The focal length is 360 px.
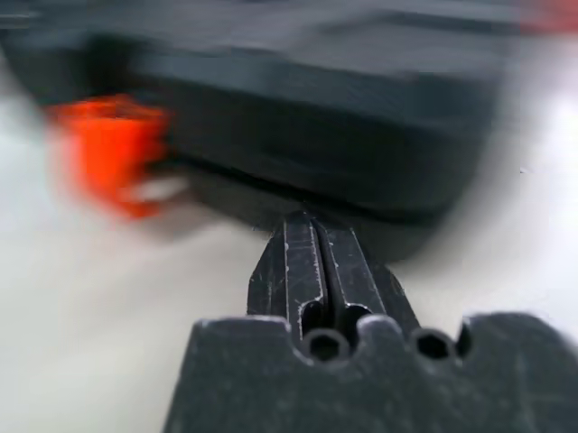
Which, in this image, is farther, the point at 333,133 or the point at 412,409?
the point at 333,133

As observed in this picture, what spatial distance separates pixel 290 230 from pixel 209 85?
40mm

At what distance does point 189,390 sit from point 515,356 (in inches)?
1.70

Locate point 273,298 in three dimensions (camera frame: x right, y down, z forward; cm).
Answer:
(-0.2, 1.5, 6.2)

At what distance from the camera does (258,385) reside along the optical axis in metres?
0.044

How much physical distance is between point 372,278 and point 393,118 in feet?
0.104

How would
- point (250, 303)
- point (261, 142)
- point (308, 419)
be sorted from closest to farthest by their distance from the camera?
point (308, 419) → point (250, 303) → point (261, 142)

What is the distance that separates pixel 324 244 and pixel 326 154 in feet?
0.067

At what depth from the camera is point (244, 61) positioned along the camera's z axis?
8.6 cm

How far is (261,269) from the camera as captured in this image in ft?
0.232

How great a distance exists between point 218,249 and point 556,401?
3.69 inches

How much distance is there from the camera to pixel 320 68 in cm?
7.9

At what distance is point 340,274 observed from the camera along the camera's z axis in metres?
0.066

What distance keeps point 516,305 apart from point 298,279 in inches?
2.92

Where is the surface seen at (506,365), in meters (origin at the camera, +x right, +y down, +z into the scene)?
(0.029, 0.020, 0.047)

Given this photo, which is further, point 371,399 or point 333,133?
point 333,133

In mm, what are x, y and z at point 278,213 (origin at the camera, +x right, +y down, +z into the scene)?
(-2, 0, 106)

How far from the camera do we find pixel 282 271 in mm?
67

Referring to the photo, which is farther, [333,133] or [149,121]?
[149,121]

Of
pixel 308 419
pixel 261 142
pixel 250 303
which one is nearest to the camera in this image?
pixel 308 419

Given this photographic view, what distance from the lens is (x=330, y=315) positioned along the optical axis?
0.063 meters

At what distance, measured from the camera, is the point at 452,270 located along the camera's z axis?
0.358ft

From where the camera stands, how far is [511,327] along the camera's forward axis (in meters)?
0.051
